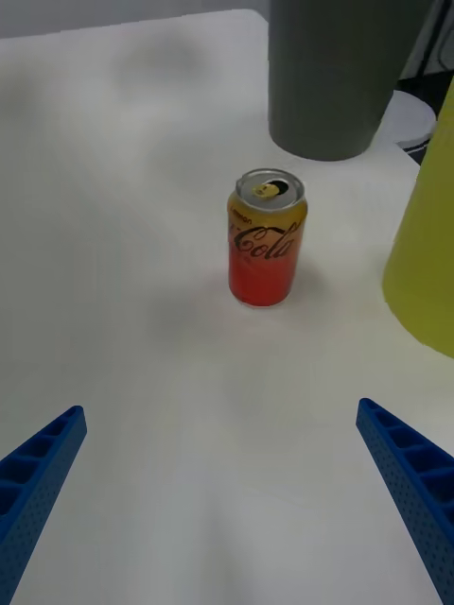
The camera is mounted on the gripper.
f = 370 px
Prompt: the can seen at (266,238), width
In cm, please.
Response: The width of the can seen at (266,238) is 6.1 cm.

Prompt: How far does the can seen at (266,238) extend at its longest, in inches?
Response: The span of the can seen at (266,238) along its longest direction is 5.0 in.

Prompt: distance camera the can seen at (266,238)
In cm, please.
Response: Relative to the camera, the can seen at (266,238) sits at a depth of 29.2 cm.

